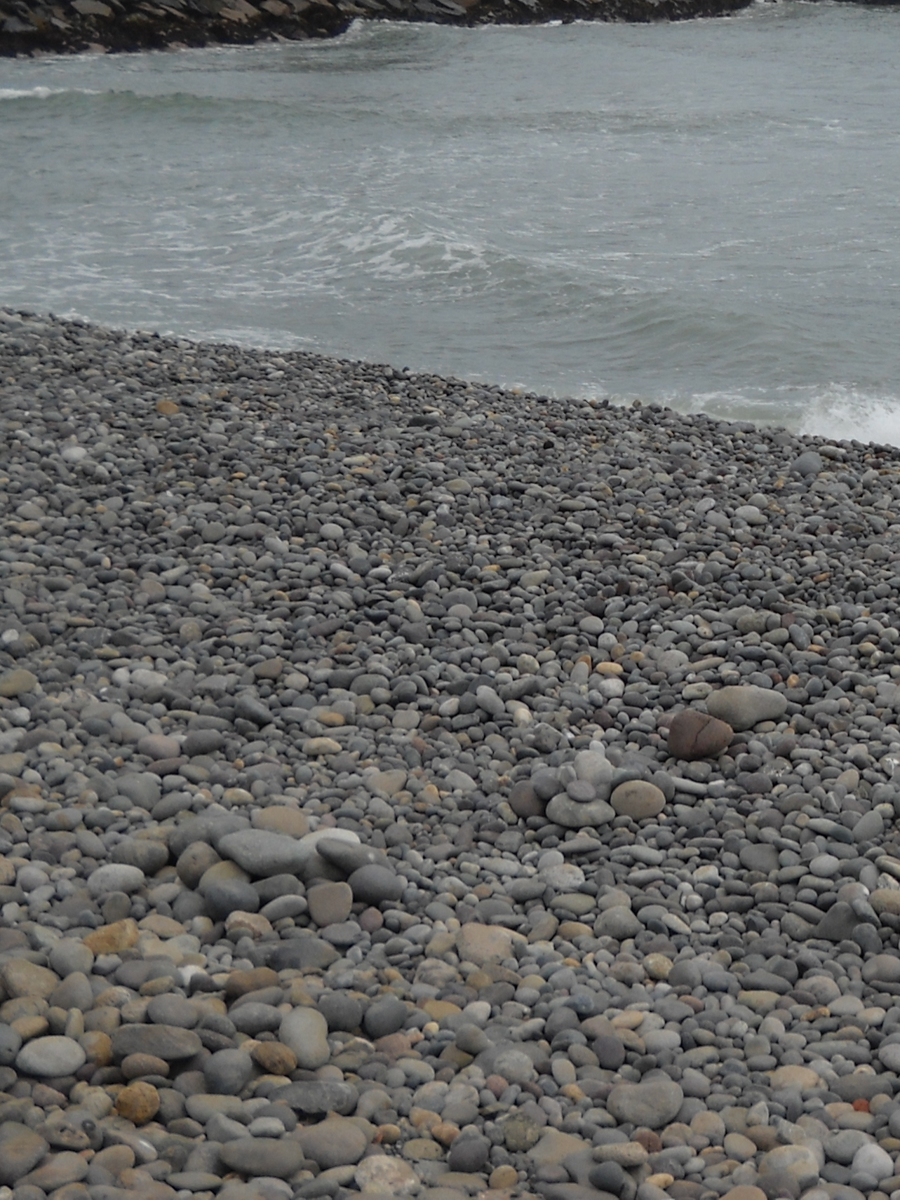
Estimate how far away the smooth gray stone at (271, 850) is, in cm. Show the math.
Edge pixels: (219, 853), (314, 853)
Real size ≈ 18.4 cm
Apparent size = 314 − 219 = 95 px
Focal length ≈ 2710 px
Depth = focal length × real size / apparent size = 2710 × 18.4 / 95 = 524.9 cm
